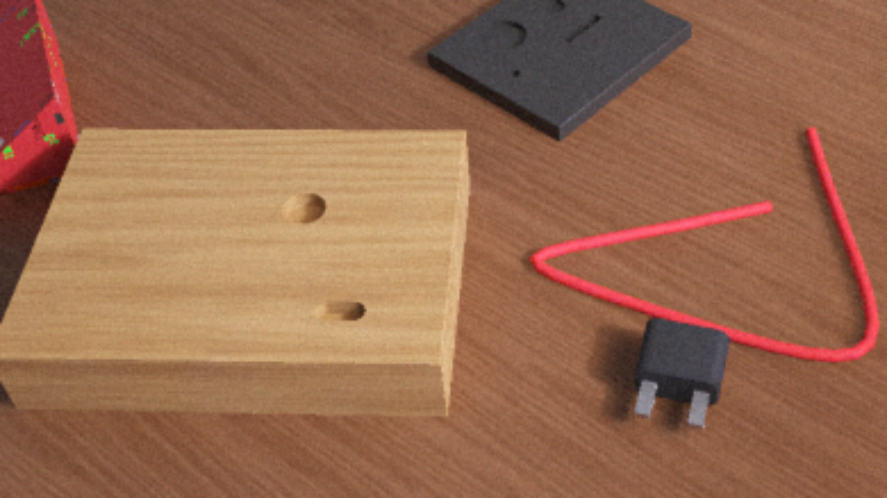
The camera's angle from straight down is 43°.
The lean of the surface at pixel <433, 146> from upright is 90°.
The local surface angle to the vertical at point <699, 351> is 90°.
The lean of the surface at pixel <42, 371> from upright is 0°.
